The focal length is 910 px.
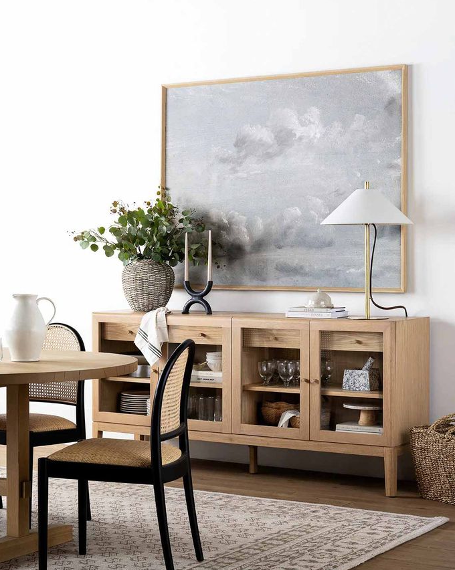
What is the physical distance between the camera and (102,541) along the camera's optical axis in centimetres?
329

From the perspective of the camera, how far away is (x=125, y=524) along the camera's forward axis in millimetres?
3510

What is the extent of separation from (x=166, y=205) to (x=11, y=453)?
2.06 meters

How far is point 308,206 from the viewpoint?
460 cm

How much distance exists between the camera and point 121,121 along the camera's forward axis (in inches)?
202

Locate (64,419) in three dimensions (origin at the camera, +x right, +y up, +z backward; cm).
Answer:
(-64, -53, -359)

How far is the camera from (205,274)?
485 centimetres

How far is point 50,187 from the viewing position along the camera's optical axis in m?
5.34

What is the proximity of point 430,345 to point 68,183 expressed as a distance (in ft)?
7.45

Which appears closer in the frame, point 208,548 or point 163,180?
point 208,548

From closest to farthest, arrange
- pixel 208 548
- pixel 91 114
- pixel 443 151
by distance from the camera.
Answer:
1. pixel 208 548
2. pixel 443 151
3. pixel 91 114

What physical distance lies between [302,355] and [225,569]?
1.40 m

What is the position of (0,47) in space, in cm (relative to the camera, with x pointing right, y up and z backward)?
(-137, 143, -550)

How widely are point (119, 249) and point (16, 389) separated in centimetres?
183

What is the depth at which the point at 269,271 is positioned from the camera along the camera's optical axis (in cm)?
470

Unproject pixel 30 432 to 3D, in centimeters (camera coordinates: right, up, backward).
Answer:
(-74, -55, -341)

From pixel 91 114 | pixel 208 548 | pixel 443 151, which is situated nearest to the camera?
pixel 208 548

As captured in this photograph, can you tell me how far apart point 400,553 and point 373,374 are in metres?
1.05

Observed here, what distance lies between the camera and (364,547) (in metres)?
3.22

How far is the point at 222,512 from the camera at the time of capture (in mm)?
3693

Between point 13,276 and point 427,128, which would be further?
point 13,276

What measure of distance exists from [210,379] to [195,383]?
86 mm

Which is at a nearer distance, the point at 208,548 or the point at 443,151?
the point at 208,548
